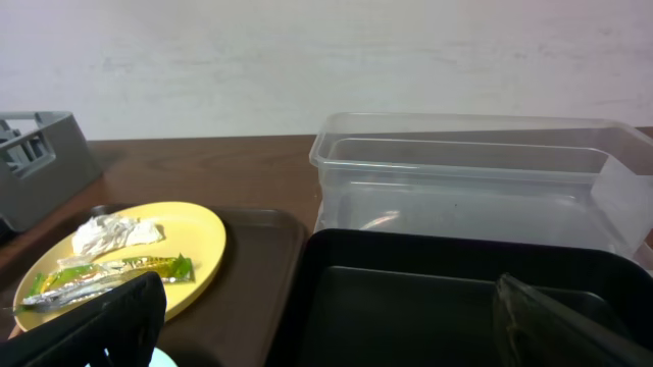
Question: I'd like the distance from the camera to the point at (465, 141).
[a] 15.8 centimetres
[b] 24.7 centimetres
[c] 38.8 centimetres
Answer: [c] 38.8 centimetres

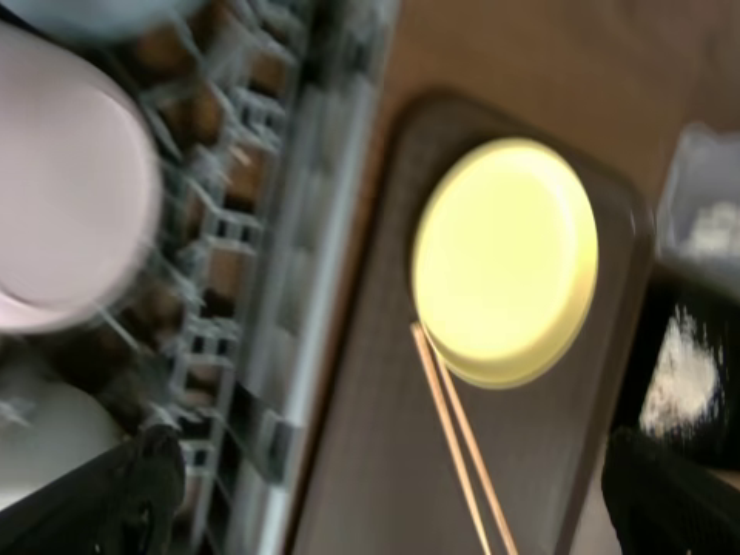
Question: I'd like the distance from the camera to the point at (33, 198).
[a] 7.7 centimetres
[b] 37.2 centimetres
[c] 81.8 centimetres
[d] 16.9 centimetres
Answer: [d] 16.9 centimetres

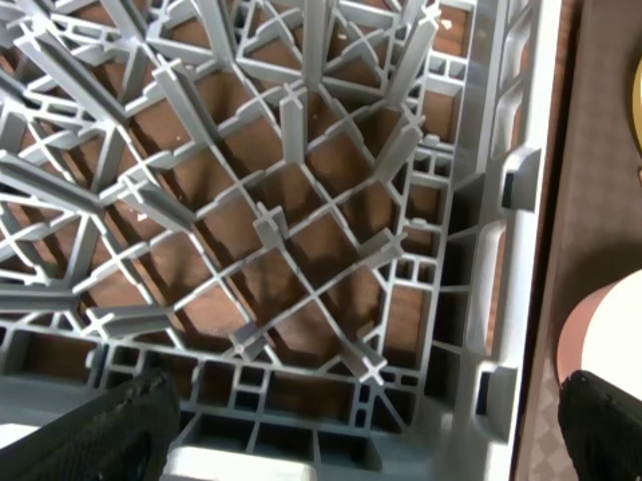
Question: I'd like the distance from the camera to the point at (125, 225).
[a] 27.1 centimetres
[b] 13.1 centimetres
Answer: [a] 27.1 centimetres

